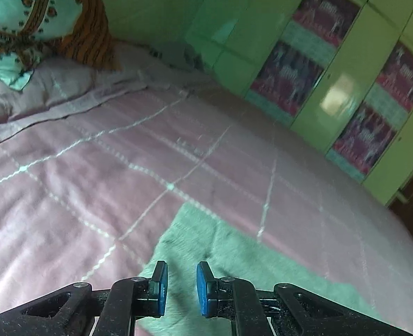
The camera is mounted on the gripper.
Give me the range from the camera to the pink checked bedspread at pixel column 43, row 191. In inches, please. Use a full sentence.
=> From the lens, the pink checked bedspread at pixel column 43, row 191 is about 9.4 in away.
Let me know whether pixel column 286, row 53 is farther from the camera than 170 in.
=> no
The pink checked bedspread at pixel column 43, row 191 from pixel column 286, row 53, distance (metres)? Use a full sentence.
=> The estimated distance from pixel column 286, row 53 to the pink checked bedspread at pixel column 43, row 191 is 1.845 m.
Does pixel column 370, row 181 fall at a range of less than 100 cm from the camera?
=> no
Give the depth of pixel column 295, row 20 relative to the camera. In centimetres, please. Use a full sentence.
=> Pixel column 295, row 20 has a depth from the camera of 158.8 cm.
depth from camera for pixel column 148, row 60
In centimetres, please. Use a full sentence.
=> From where the picture was taken, pixel column 148, row 60 is about 83.3 cm away.
